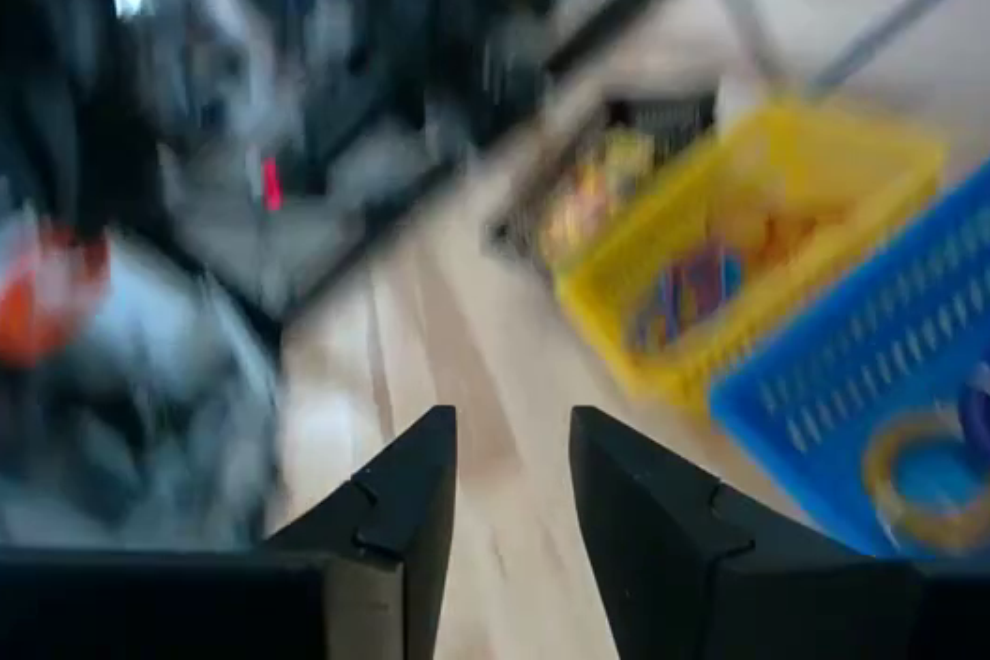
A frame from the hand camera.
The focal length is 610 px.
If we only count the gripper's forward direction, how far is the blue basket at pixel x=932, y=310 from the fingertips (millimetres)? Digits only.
124
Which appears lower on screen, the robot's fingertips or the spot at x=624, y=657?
the spot at x=624, y=657
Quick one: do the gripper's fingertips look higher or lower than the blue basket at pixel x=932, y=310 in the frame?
lower
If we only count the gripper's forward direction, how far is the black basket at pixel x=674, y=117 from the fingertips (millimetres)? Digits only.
332
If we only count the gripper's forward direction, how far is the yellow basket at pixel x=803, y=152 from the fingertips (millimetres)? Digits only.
237
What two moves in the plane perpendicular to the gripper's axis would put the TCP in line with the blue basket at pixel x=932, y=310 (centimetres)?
right 17.1 and down 2.0
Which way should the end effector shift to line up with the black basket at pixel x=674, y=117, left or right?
right
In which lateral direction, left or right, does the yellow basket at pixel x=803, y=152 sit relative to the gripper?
right
